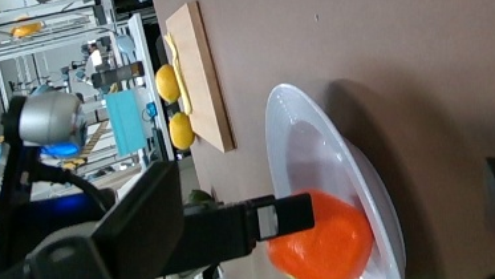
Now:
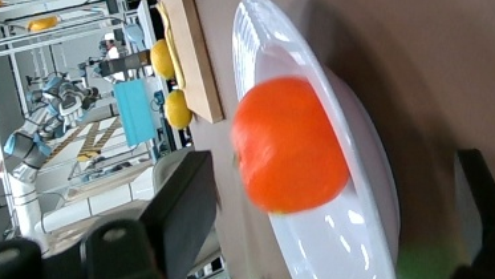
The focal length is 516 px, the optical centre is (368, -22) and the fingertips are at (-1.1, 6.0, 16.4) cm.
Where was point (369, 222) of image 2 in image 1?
[391, 278]
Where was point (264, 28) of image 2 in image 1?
[297, 112]
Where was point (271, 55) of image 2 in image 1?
[302, 132]
